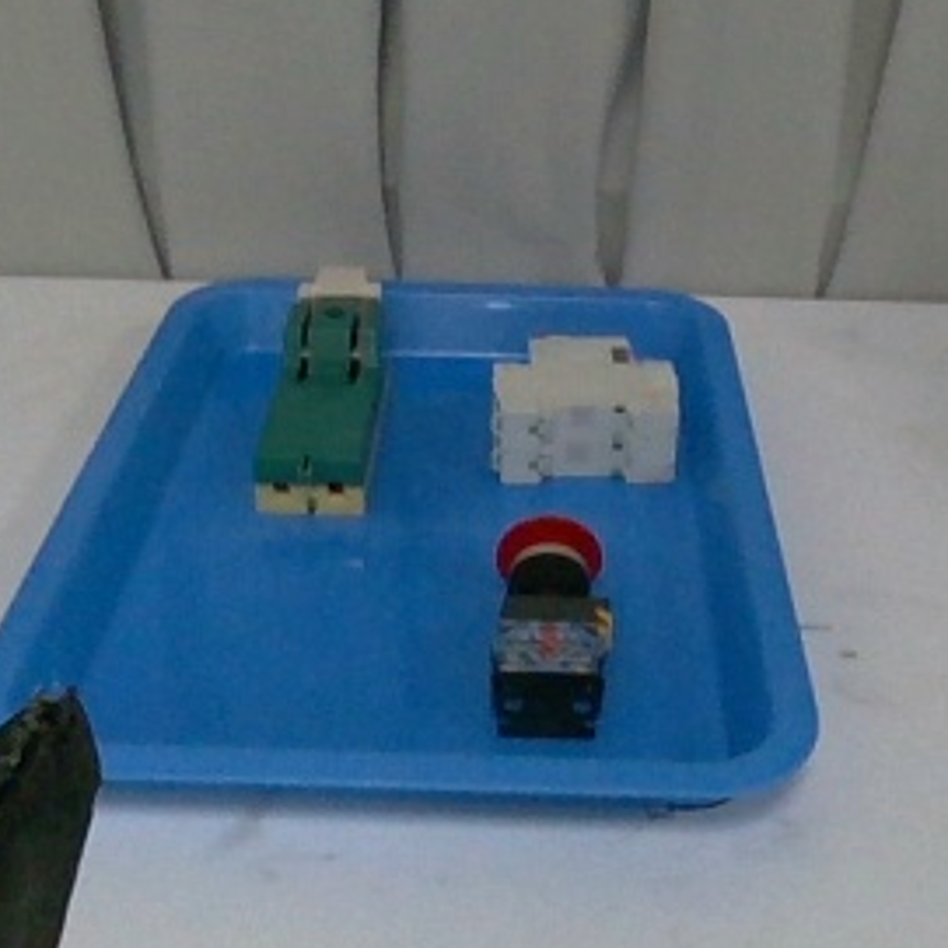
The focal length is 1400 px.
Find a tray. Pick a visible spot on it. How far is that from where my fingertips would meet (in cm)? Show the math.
Where the fingertips would meet: pixel (632, 714), depth: about 10.2 cm
Tray: pixel (197, 683), depth: about 47.4 cm
Ahead = object depth - fingertip depth = 47.4 - 10.2 = 37.2 cm
Right of the fingertips: about -11.5 cm
Down from the fingertips: about 6.8 cm
Distance = sqrt(ahead^2 + right^2 + down^2) = sqrt(37.2^2 + (-11.5)^2 + 6.8^2) = 39.5 cm
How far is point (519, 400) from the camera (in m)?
0.566
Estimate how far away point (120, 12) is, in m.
0.640
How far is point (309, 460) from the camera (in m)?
0.544
